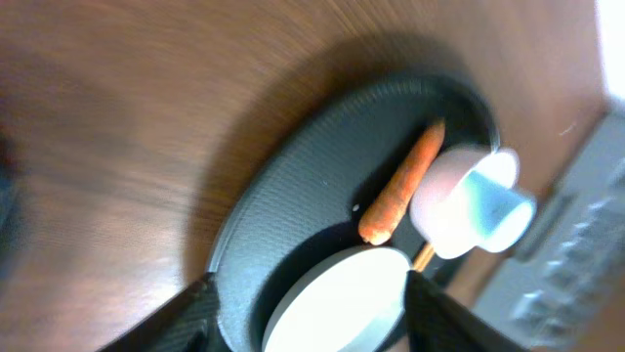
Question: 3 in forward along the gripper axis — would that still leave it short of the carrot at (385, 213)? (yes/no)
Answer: Yes

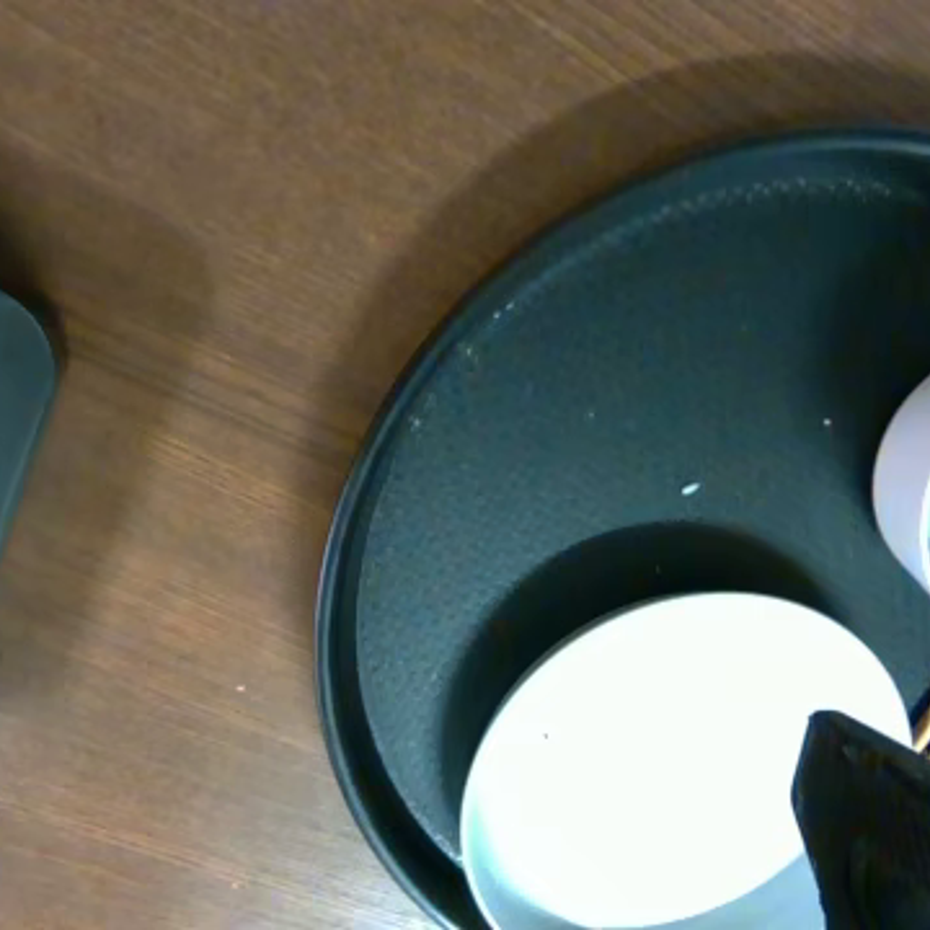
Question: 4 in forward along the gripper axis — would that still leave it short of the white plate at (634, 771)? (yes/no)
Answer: Yes

